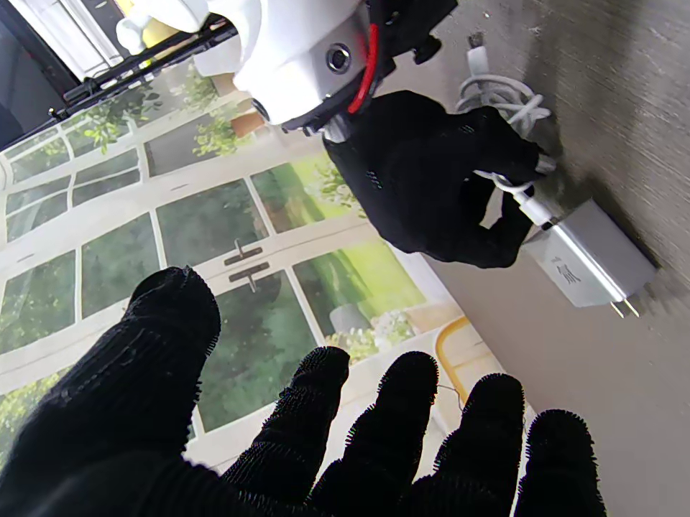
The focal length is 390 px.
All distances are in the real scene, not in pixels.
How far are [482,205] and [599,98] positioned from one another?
78mm

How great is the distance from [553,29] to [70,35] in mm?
3516

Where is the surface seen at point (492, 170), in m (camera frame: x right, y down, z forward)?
(0.078, -0.046, 0.214)

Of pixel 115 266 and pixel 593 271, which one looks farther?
pixel 115 266

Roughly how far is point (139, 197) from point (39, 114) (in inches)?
156.17

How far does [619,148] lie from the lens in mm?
202

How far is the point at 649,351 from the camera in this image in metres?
0.246

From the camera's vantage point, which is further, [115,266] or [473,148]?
[115,266]

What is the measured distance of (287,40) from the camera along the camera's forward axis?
176 mm

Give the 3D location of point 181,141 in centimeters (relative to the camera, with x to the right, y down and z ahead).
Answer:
(-39.4, -28.0, 93.9)

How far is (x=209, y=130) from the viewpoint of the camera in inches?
37.29

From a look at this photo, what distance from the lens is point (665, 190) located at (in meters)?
0.187

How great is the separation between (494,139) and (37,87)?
4.934 metres

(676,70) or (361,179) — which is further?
(361,179)

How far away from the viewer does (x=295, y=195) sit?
760 millimetres

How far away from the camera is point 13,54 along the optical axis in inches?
138.49

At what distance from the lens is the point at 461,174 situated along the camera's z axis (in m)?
0.216
